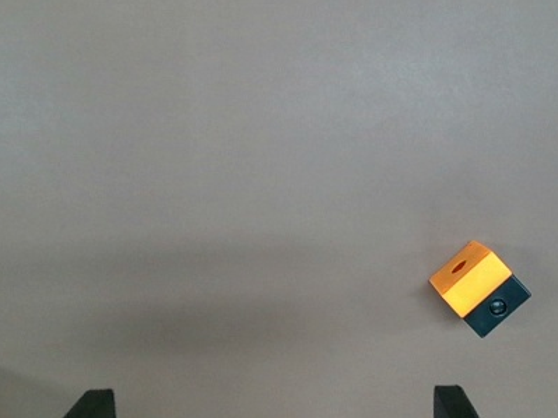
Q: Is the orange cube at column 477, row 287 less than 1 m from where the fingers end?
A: yes
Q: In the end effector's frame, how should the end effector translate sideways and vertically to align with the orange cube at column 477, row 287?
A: 0.188 m to the right, 0.080 m down
